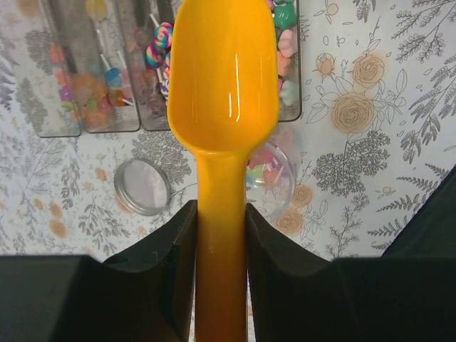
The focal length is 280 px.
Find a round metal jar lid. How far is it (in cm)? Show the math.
Location: (141, 184)
Endpoints: (120, 165), (163, 208)
Span in the image = sqrt((163 - 120)^2 + (208 - 165)^2) = 61 px
True span ≈ 8.7 cm
Distance from the camera = focal length * true span / span in the image = 280 * 8.7 / 61 = 39.9 cm
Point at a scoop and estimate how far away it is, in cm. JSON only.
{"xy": [224, 102], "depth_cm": 15.9}
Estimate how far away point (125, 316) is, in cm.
4.7
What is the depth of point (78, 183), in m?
0.441
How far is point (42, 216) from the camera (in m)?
0.505
